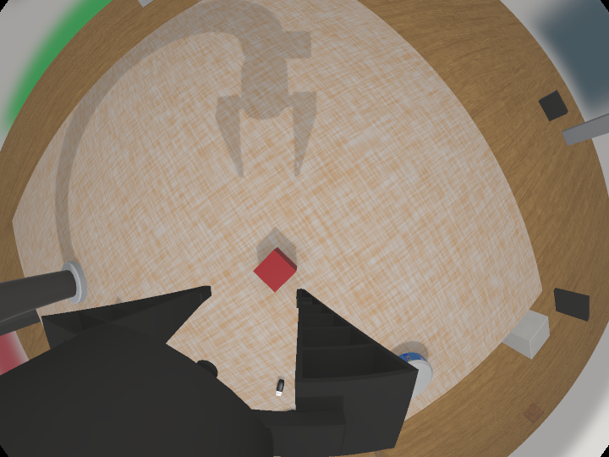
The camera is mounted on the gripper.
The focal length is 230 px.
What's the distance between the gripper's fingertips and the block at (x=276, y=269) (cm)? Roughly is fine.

From the end effector fingertips to the block at (x=276, y=269) it is 12 cm.

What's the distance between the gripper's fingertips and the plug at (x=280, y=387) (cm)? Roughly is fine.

From the end effector fingertips to the plug at (x=280, y=387) it is 25 cm.

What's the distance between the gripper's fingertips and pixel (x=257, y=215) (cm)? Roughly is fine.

From the end effector fingertips to pixel (x=257, y=215) it is 17 cm.

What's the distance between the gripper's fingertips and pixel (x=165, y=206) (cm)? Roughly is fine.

From the end effector fingertips to pixel (x=165, y=206) it is 25 cm.

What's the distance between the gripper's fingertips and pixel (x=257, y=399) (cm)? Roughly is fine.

From the end effector fingertips to pixel (x=257, y=399) it is 29 cm.

